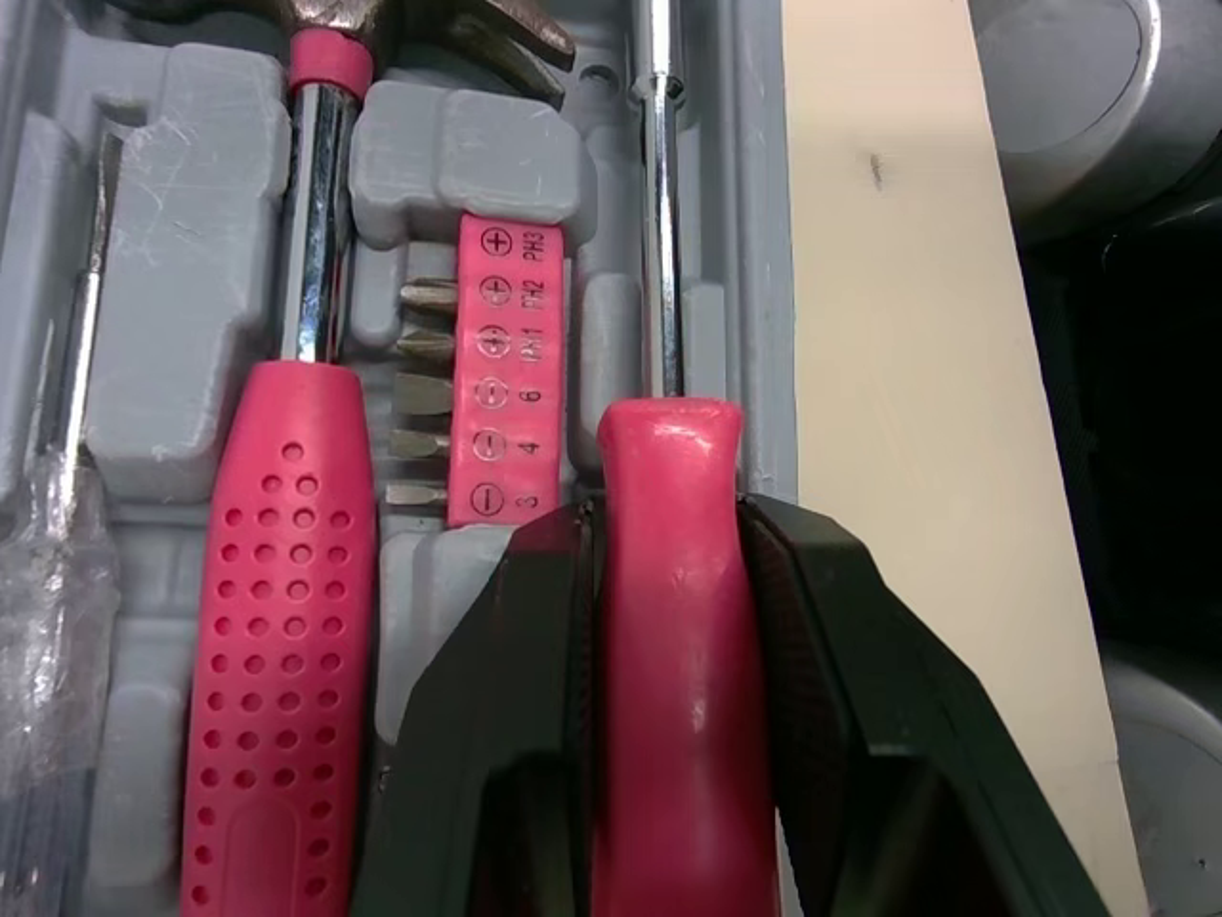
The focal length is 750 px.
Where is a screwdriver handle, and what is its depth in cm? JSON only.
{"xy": [277, 698], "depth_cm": 9.0}
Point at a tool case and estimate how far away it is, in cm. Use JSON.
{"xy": [447, 144], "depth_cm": 10.7}
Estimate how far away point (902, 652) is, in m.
0.065
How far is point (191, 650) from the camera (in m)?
0.097
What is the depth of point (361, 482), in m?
0.098
